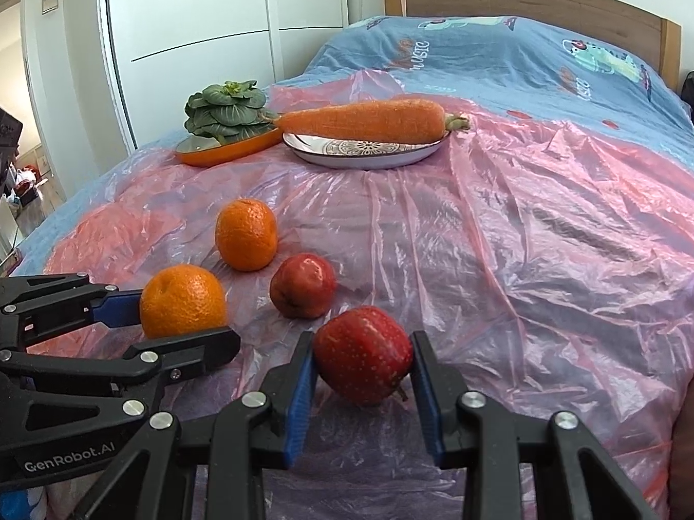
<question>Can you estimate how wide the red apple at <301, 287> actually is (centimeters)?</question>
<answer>3.2</answer>
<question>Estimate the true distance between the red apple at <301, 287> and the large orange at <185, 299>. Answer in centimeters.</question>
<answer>5.4</answer>
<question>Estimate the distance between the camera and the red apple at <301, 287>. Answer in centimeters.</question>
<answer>14.3</answer>
